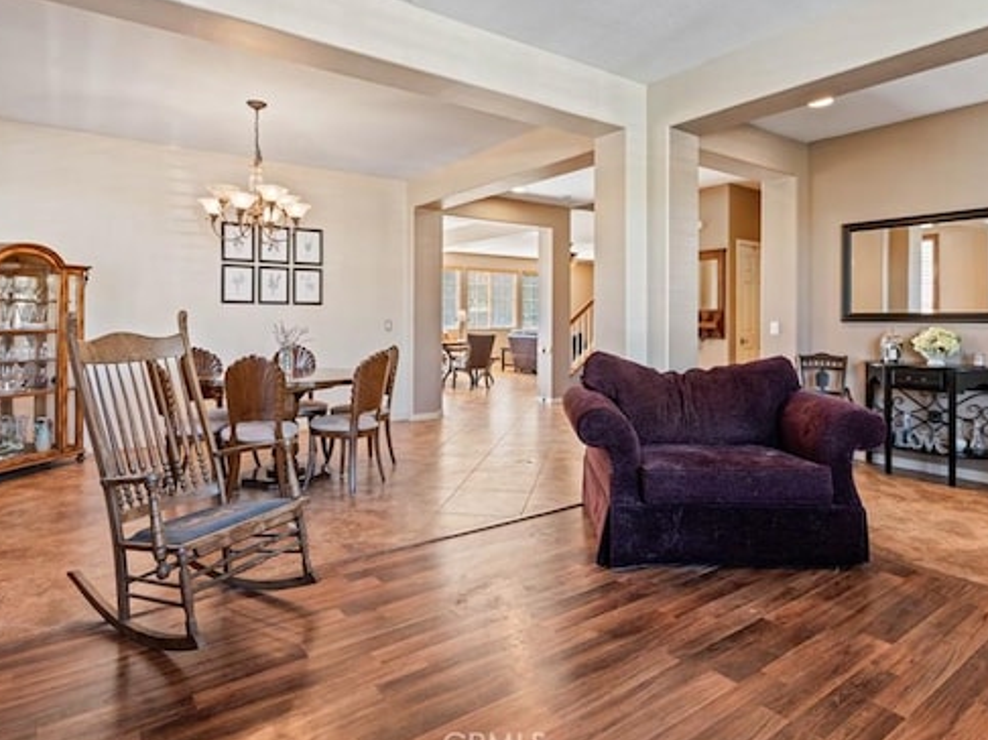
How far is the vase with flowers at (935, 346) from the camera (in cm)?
475.0
